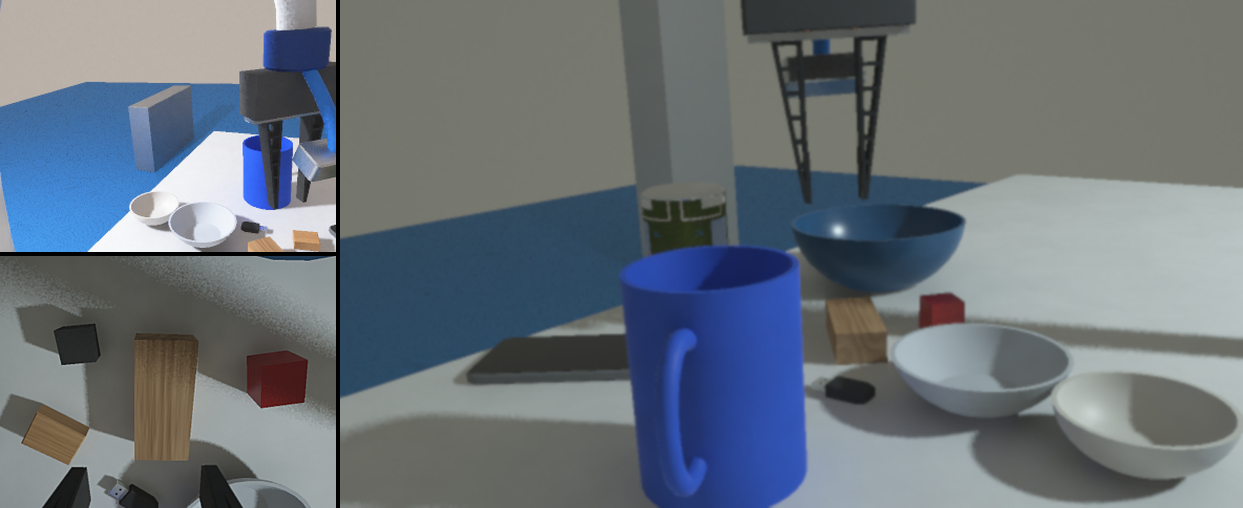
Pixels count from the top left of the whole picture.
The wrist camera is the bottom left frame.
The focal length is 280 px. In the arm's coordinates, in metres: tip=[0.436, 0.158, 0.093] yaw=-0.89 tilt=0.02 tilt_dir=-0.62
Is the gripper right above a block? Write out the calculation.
Block: at (164, 395)
Where the gripper would land: (146, 392)
Gap right in the image ≈ 0.011 m
Gap up in the image ≈ -0.002 m
Image right, in the arm's axes = (cos(yaw), sin(yaw)) = (cos(-0.89), sin(-0.89)) = (0.629, -0.777)
Image up, in the arm's axes = (-sin(yaw), cos(yaw)) = (0.777, 0.629)
Move = gap right × image right + gap up × image up = 0.011 × (0.629, -0.777) + (-0.002) × (0.777, 0.629) = (0.005, -0.010) m
New position = tip + move = (0.436, 0.158) + (0.005, -0.010) = (0.441, 0.148) m
Length of the move = √(0.005² + (-0.010)²) = 0.011 m
Lined up (within 0.02 m)? 0.011 < 0.02, so yes
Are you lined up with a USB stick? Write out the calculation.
USB stick: at (134, 499)
Where the gripper would land: (146, 392)
Gap right in the image ≈ -0.012 m
Gap up in the image ≈ -0.096 m
Image right, in the arm's axes = (cos(yaw), sin(yaw)) = (cos(-0.89), sin(-0.89)) = (0.629, -0.777)
Image up, in the arm's axes = (-sin(yaw), cos(yaw)) = (0.777, 0.629)
Move = gap right × image right + gap up × image up = -0.012 × (0.629, -0.777) + (-0.096) × (0.777, 0.629) = (-0.082, -0.051) m
New position = tip + move = (0.436, 0.158) + (-0.082, -0.051) = (0.354, 0.107) m
Length of the move = √((-0.082)² + (-0.051)²) = 0.097 m
Lined up (within 0.02 m)? 0.097 ≥ 0.02, so no
